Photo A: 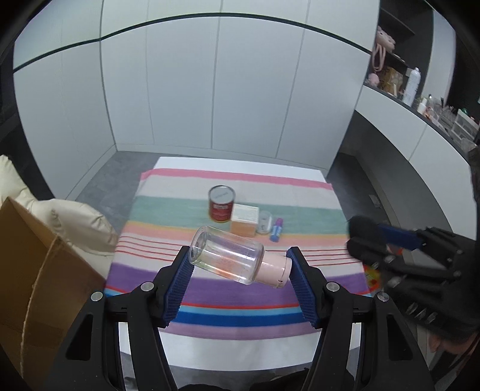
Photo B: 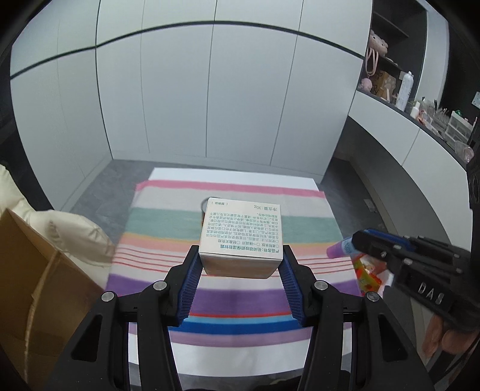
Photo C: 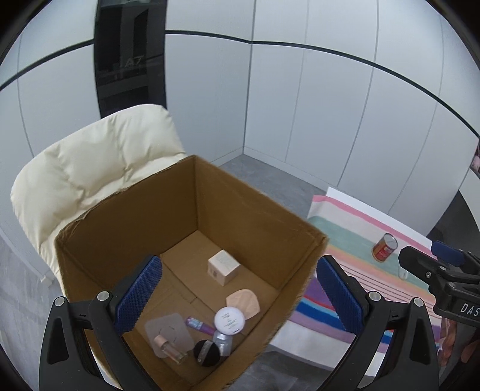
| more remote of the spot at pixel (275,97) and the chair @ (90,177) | spot at pixel (275,97) |
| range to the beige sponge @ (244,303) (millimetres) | 328 |
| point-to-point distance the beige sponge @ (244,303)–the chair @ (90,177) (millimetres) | 458 |
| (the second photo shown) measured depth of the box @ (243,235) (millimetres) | 113 |
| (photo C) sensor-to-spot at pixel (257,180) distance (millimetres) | 1400 |
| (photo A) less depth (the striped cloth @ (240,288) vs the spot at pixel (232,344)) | spot at pixel (232,344) |
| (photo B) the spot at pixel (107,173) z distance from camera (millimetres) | 1208 |
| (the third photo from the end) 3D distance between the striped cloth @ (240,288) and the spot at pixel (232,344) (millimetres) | 105 |
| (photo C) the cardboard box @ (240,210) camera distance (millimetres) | 329 |
